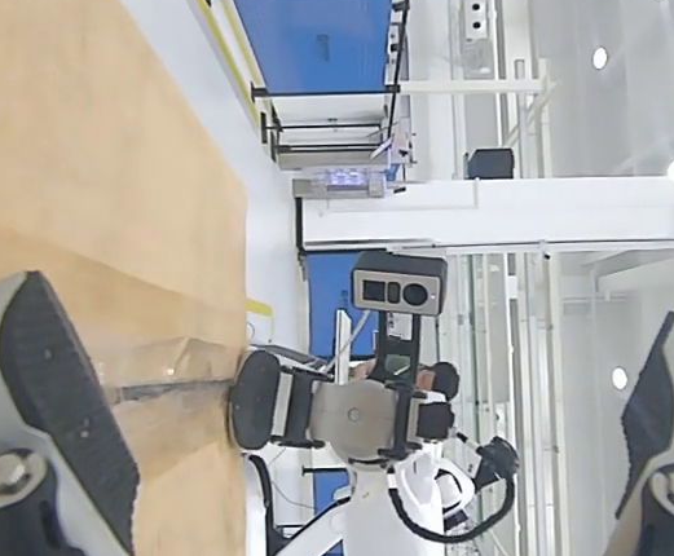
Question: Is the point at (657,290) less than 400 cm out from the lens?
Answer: No

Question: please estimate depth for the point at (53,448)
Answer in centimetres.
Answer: 8 cm

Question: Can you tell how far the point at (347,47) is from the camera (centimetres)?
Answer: 400 cm

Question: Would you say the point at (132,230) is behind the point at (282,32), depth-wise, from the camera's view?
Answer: No

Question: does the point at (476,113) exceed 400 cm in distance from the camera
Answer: Yes

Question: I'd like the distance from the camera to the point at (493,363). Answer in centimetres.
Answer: 808 cm

